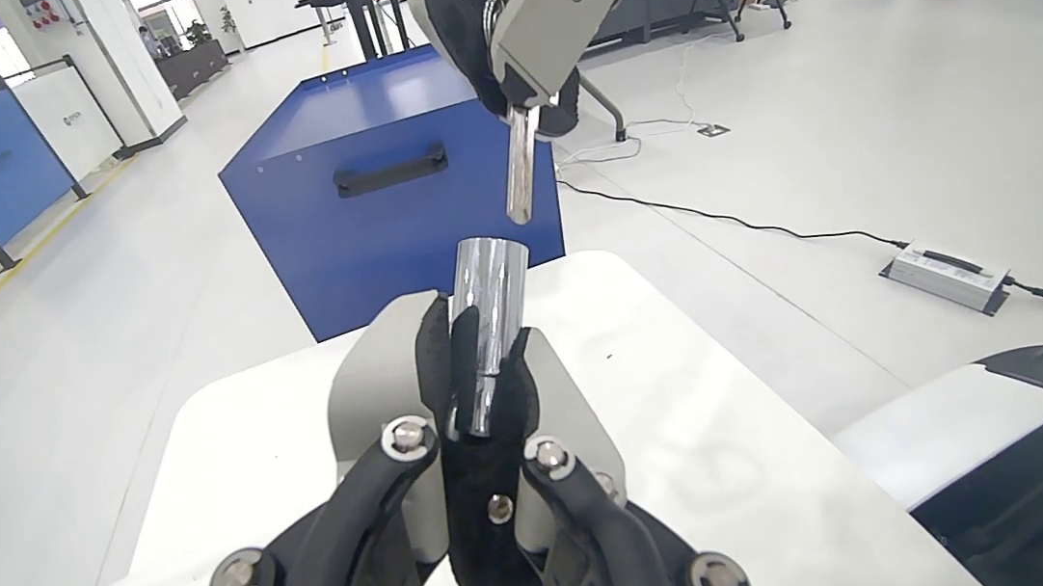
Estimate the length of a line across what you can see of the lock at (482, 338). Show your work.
Physical size ≈ 5.2 cm
Edges: (473, 434), (493, 237)
Apparent size = √((493 − 473)² + (434 − 237)²) = 198 px
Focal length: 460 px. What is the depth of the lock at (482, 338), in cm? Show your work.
Distance = focal length × physical size / apparent size = 460 × 5.2 / 198 = 12.1 cm
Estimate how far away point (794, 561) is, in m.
0.294
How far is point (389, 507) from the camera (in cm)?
8.2
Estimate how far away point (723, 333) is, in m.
1.309
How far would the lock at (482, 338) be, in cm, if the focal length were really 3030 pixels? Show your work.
Distance = focal length × physical size / apparent size = 3030 × 5.2 / 198 = 79.6 cm
